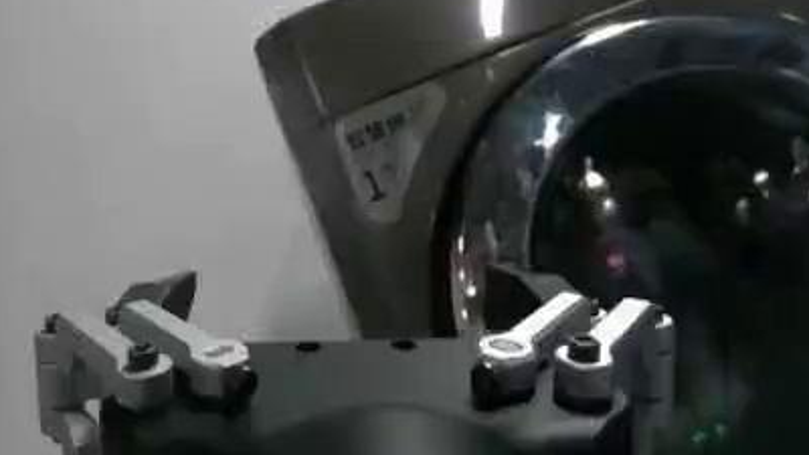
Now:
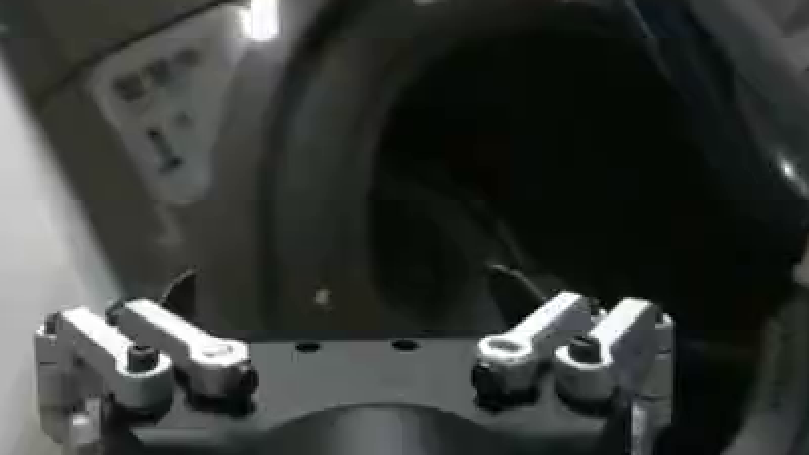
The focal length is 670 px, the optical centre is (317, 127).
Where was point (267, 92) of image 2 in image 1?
[453, 148]
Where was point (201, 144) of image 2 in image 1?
[399, 184]
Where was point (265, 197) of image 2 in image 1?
[442, 226]
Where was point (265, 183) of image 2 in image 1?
[443, 216]
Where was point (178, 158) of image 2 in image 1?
[382, 194]
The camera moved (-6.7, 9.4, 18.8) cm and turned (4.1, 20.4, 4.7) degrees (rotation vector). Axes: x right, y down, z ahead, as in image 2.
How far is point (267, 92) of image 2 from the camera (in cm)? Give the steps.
In image 1: (453, 148)
Lens distortion: small
Without the rotation = (453, 148) rotated by (-4.1, -20.4, -4.7) degrees = (215, 195)
Parallax in y = 195 − 92 = 103 px
Pixels from centre = 195 − 127 = 68 px
Depth = (focal length × move down − pixels from centre × move ahead) / parallax = (670 × 9.4 − 68 × 18.8) / 103 = (6298 − 1278.4) / 103 = 5019.6 / 103 = 48.7 cm
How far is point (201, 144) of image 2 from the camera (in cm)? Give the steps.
In image 1: (399, 184)
Lens distortion: small
Without the rotation = (399, 184) rotated by (-4.1, -20.4, -4.7) degrees = (164, 238)
Parallax in y = 238 − 144 = 94 px
Pixels from centre = 238 − 127 = 111 px
Depth = (focal length × move down − pixels from centre × move ahead) / parallax = (670 × 9.4 − 111 × 18.8) / 94 = (6298 − 2086.8) / 94 = 4211.2 / 94 = 44.8 cm
